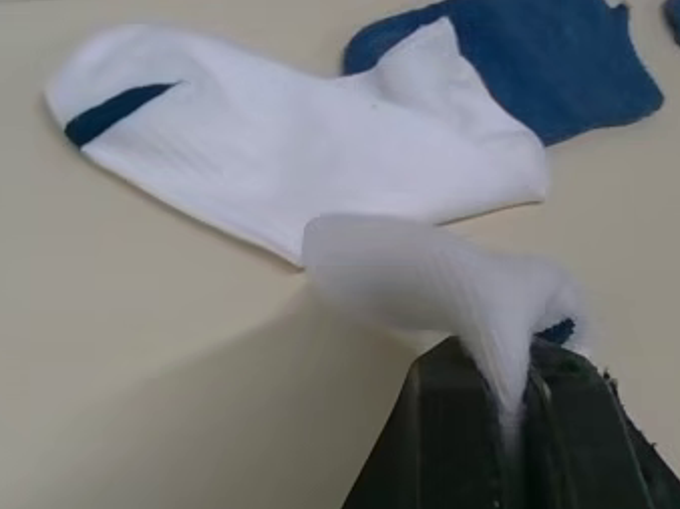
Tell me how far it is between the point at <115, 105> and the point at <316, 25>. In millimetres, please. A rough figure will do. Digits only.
110

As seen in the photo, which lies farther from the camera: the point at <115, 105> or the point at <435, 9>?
point at <435, 9>

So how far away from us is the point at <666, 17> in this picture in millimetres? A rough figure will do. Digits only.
417

